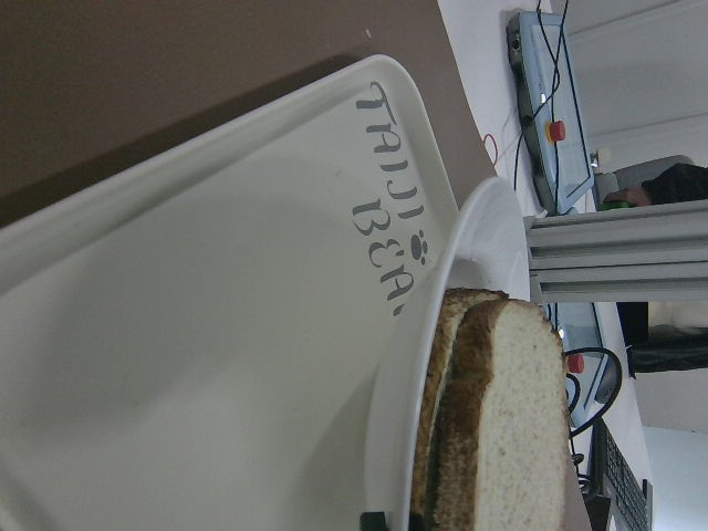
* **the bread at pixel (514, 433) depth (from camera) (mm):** 172
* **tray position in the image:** (222, 333)
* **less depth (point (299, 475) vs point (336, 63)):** point (299, 475)
